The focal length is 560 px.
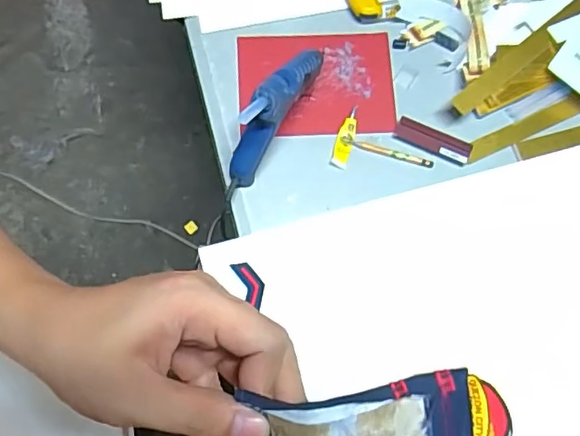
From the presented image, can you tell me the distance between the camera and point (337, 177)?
0.693 meters

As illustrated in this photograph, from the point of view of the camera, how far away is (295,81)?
62.4 cm

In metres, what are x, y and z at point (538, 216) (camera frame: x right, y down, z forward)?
(0.299, 0.000, 0.691)

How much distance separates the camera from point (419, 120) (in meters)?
0.726

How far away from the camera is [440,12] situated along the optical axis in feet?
2.490

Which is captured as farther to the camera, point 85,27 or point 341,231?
point 85,27

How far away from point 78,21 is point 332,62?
1.072m

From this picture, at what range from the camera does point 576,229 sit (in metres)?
0.692

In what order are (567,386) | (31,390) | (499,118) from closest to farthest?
1. (31,390)
2. (567,386)
3. (499,118)

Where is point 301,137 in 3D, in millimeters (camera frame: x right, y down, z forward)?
(14, -99, 706)

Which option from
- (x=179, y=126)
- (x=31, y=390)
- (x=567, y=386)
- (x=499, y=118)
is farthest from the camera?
(x=179, y=126)

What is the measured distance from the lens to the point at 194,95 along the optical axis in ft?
4.762

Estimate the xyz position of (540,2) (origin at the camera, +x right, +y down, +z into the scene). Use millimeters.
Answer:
(324, -276, 767)

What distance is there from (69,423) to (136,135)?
1132 mm

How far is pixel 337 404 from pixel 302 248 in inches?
18.26

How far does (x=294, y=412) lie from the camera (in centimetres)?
22.1

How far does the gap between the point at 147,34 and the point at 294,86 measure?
3.317 feet

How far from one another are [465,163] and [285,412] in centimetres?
54.2

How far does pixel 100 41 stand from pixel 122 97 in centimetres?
16.3

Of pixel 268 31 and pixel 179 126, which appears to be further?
pixel 179 126

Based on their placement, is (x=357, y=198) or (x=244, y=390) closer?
(x=244, y=390)

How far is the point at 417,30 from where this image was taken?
2.488ft

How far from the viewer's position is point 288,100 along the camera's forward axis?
62.0cm
